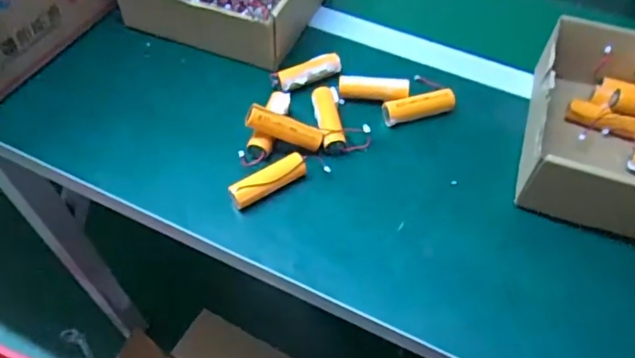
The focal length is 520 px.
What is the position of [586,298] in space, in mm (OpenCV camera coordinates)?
(219, 97, 422)

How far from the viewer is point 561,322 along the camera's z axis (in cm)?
41.0

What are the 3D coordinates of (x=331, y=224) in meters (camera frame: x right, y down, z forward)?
(0.012, 0.040, 0.454)

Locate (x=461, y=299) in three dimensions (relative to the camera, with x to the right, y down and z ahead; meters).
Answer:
(0.119, 0.099, 0.426)

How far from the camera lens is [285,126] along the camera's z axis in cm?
47.3

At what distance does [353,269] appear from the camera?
435mm

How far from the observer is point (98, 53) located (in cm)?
58.5

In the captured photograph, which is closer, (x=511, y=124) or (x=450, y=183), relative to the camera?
(x=450, y=183)

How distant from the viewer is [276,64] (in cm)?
56.2

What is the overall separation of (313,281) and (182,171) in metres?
0.175

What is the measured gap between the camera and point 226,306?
3.244 ft

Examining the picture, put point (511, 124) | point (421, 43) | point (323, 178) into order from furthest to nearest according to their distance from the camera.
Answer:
point (421, 43), point (511, 124), point (323, 178)

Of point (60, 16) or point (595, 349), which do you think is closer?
point (595, 349)

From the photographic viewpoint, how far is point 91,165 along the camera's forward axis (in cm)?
50.1

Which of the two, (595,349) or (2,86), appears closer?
(595,349)

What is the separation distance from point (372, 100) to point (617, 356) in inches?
12.27

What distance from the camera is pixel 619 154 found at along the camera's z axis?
0.494 metres

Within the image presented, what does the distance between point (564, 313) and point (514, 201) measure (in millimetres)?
105

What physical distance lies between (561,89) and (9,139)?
0.565 meters

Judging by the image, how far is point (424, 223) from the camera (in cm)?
45.7

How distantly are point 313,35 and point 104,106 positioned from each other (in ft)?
0.817

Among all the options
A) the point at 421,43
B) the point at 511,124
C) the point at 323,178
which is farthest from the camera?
the point at 421,43

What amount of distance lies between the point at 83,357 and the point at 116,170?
2.745 feet
